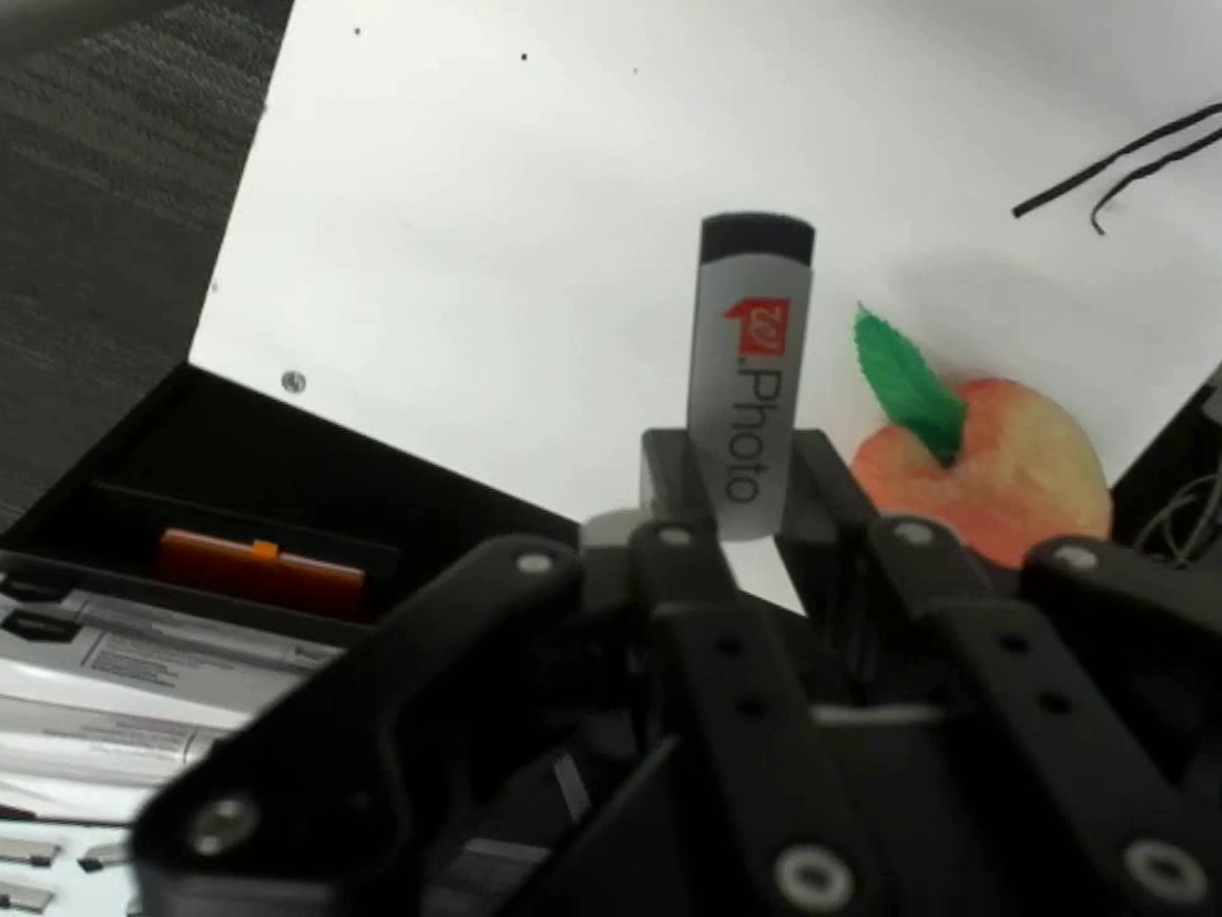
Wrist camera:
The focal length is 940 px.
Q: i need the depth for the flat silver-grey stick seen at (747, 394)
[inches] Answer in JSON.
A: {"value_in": 6}
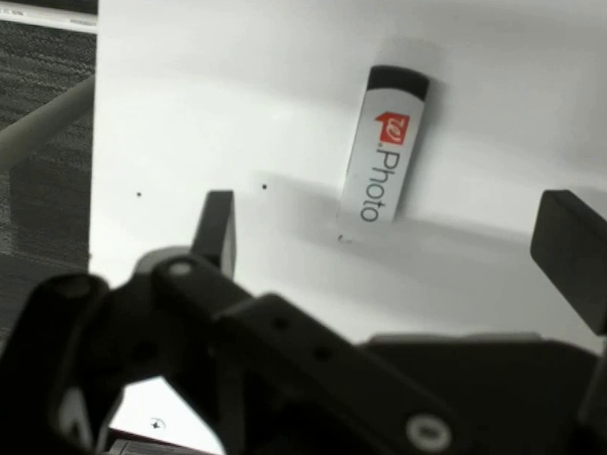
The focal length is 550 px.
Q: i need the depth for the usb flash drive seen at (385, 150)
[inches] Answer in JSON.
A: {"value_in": 7}
